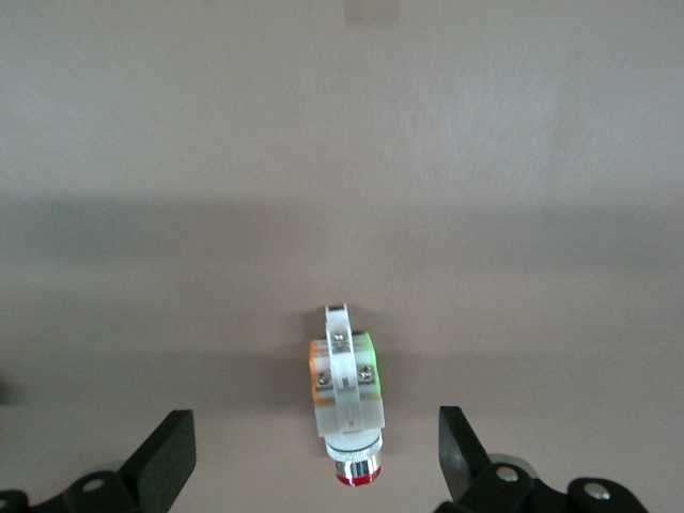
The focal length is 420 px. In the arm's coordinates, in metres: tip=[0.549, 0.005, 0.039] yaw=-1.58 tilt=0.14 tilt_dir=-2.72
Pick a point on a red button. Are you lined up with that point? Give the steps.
Red button: at (344, 398)
Going straight down, the gripper lands at: (319, 398)
Offset right in the image ≈ 0.011 m
Offset up in the image ≈ 0.000 m
Image right, in the arm's axes = (cos(yaw), sin(yaw)) = (cos(-1.58), sin(-1.58)) = (-0.009, -1.000)
Image up, in the arm's axes = (-sin(yaw), cos(yaw)) = (1.000, -0.009)
Move = offset right × image right + offset up × image up = 0.011 × (-0.009, -1.000) + 0.000 × (1.000, -0.009) = (0.000, -0.011) m
Target = tip + move = (0.549, 0.005) + (0.000, -0.011) = (0.549, -0.006) m
Distance to move = √(0.000² + (-0.011)²) = 0.011 m
Lined up (within 0.02 m)? 0.011 < 0.02, so yes
